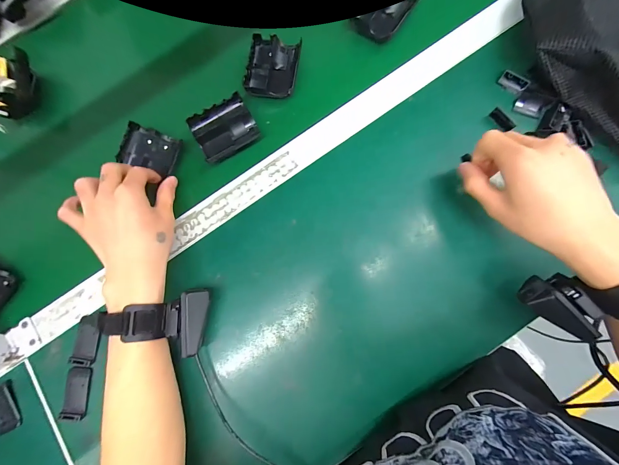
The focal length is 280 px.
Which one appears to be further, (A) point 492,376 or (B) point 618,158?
(B) point 618,158

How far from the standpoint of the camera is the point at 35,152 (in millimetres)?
420

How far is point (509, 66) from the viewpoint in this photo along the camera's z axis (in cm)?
35.4

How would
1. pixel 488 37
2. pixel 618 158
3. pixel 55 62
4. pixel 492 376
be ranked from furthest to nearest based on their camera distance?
pixel 55 62 → pixel 488 37 → pixel 618 158 → pixel 492 376

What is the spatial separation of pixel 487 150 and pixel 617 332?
0.20m

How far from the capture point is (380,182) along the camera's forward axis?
0.36 metres

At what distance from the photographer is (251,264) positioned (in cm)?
35.3

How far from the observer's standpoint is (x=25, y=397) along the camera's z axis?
12.88 inches

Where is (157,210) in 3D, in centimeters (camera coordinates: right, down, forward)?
(-17.1, -2.4, 31.1)

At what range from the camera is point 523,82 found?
0.34 metres

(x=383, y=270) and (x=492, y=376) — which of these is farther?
(x=383, y=270)

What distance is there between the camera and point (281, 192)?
14.01 inches

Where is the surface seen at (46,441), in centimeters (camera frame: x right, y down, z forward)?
(-30.3, 24.0, 31.9)

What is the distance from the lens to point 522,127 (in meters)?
0.35

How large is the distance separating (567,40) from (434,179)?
7.54 inches

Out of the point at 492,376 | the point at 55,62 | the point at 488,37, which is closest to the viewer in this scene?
the point at 492,376

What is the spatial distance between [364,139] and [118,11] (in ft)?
2.27

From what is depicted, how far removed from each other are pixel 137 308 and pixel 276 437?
0.21m

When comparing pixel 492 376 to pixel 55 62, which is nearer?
pixel 492 376

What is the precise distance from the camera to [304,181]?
356mm

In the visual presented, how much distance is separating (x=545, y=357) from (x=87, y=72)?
1.26 meters

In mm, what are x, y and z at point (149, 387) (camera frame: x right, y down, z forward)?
(-153, 147, 264)

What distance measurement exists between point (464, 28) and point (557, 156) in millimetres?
264
